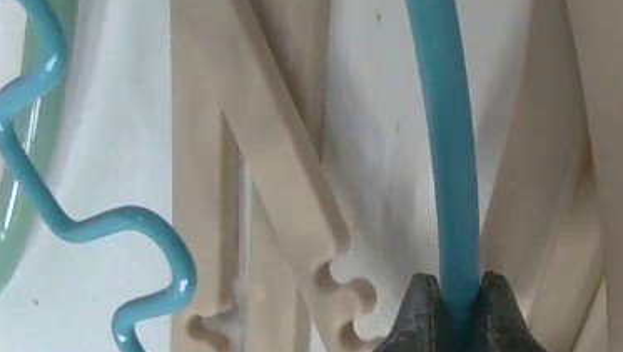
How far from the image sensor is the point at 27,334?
256 millimetres

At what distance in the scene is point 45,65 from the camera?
212 mm

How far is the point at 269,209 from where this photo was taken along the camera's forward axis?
185 mm

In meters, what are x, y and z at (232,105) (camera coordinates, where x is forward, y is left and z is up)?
(0.181, 0.018, 0.017)

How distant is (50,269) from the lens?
0.796 feet

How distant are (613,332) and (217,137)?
109mm

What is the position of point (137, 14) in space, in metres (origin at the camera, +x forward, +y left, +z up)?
(0.204, 0.043, 0.042)

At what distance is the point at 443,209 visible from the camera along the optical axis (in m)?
0.12

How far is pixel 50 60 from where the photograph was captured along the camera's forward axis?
0.692 ft

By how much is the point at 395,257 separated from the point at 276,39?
6.0 centimetres

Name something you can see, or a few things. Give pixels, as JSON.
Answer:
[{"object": "blue hanger", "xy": [426, 59]}]

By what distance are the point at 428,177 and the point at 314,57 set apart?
0.04 metres

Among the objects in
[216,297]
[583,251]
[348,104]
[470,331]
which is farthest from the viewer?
[216,297]

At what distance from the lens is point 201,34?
18.1 cm

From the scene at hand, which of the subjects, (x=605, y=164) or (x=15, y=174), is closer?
(x=605, y=164)

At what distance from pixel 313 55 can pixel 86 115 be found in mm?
78

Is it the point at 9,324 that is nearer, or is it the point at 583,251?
the point at 583,251

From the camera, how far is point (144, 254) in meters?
0.22
